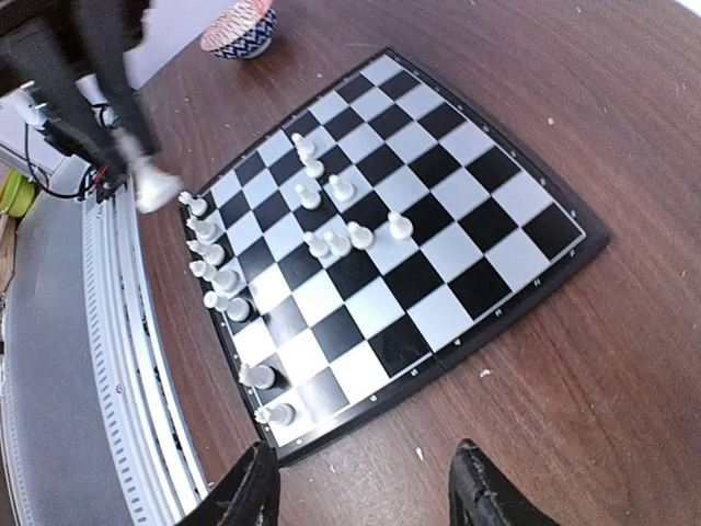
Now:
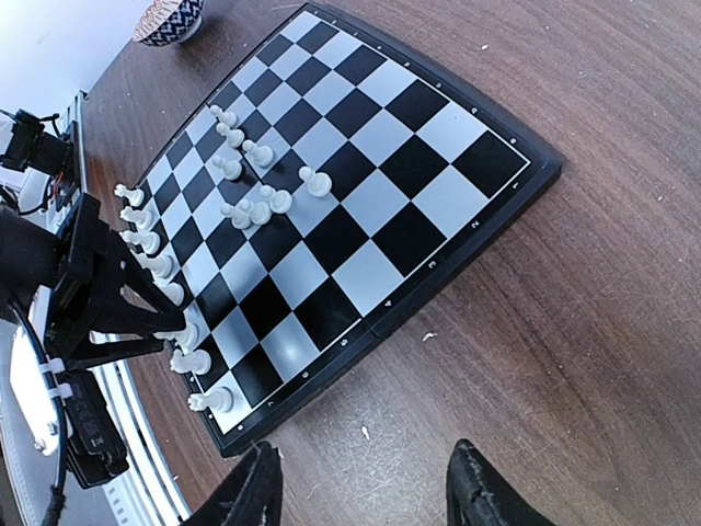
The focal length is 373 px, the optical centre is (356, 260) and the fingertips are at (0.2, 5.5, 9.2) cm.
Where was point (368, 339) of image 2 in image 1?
[436, 371]
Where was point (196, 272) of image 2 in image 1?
[264, 291]
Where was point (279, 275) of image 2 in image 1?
[355, 306]
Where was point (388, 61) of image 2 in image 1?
[468, 123]
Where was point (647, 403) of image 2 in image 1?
[658, 441]
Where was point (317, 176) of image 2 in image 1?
[400, 220]
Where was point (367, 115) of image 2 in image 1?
[447, 170]
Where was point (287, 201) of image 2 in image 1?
[368, 238]
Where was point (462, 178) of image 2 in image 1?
[529, 241]
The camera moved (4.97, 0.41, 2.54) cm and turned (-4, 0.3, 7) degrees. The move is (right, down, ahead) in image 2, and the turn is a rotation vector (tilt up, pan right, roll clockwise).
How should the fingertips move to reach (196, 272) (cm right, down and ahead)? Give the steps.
In image 1: (264, 291)
Lens distortion: too large to triangulate
Estimated depth ≈ 26.4 cm
Right of the camera ≈ -12.1 cm
Down from the camera ≈ 0.9 cm
Offset = (right, down, depth) - fingertips = (-12.1, 0.9, 26.4) - (0.2, 5.5, 9.2) = (-12.3, -4.6, 17.2) cm
If I closed now, would that point be between the fingertips? no
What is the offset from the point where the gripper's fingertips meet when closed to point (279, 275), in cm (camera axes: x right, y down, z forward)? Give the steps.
In image 1: (355, 306)
Lens distortion: small
Without the rotation = (355, 306) rotated by (4, -0.3, -7) degrees = (357, 280)
Shift in x = 357 - 279 = 78 px
Pixels from centre = 357 - 356 = 1 px
Depth = (focal length × move right - pixels from centre × move ahead) / shift = (373 × 4.97 - 1 × 2.54) / 78 = (1853.81 - 2.54) / 78 = 1851.27 / 78 = 23.7 cm
Right of the camera = (x - centre x) × depth / focal length = (279 - 356) × 23.7 / 373 = -4.9 cm
Down from the camera = (y - centre y) × depth / focal length = (275 - 260) × 23.7 / 373 = 1.0 cm
Offset = (right, down, depth) - fingertips = (-4.9, 1.0, 23.7) - (0.2, 5.5, 9.2) = (-5.1, -4.5, 14.5) cm
If I closed now, would that point be between the fingertips? no
